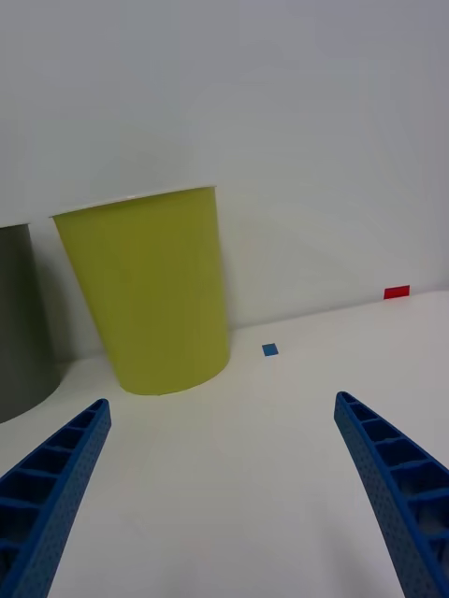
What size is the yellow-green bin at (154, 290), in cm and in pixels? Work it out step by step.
Physical size ≈ 23.3 cm
Opposite edges: (133, 198), (166, 394)
Apparent size = √((166 - 133)² + (394 - 198)²) = 199 px
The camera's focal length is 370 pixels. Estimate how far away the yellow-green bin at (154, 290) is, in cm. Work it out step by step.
Depth = focal length · physical size / apparent size = 370 · 23.3 / 199 = 43.3 cm
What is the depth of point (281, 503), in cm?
26.4
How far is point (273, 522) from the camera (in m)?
0.25
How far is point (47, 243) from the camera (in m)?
0.56
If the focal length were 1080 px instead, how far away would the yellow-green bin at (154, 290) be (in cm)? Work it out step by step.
Depth = focal length · physical size / apparent size = 1080 · 23.3 / 199 = 126.5 cm
